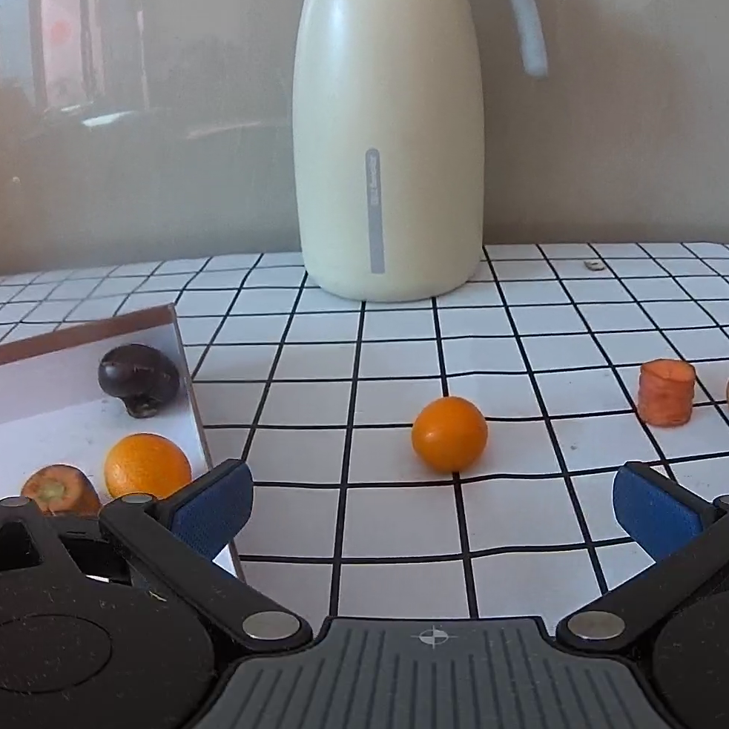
Operator: Taking the small orange at 450,434 as the fixed target, in which direction, right or left, must the dark fruit at 140,371 travel within the frame?
Robot: Right
Operator: Does the small orange at 450,434 come in narrower than 7 cm? True or false?
Robot: True
